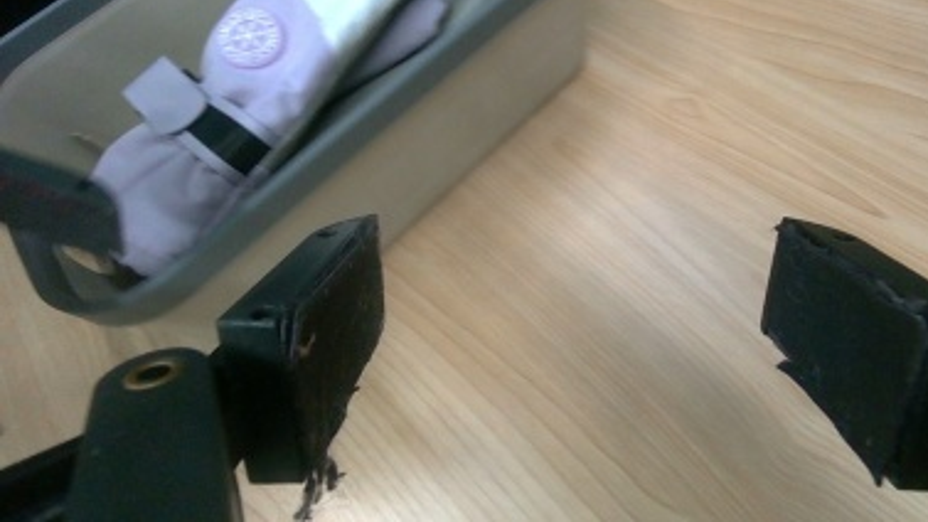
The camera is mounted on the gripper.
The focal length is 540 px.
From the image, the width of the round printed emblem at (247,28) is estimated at 1.2 in.
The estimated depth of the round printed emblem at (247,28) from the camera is 9.4 in.
